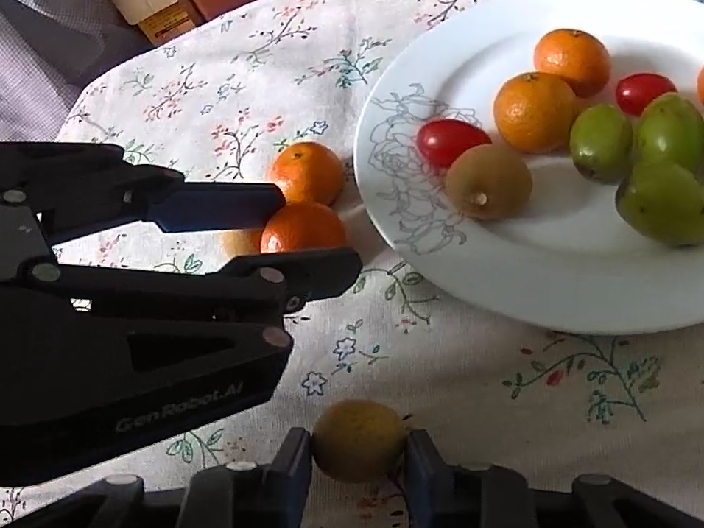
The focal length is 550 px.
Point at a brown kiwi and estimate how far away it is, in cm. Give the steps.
Position in the image: (487, 182)
Endpoints: (461, 155), (519, 212)
Span in the image = sqrt((519 - 461)^2 + (212 - 155)^2) = 81 px
True span: about 2.9 cm
Depth = focal length * true span / span in the image = 550 * 2.9 / 81 = 19.7 cm
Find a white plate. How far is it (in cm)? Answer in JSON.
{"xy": [565, 265], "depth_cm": 17.5}
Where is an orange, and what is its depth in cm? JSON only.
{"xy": [565, 52], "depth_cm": 19.6}
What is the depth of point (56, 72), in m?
0.485
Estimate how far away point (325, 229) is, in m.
0.203
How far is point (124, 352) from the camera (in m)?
0.108
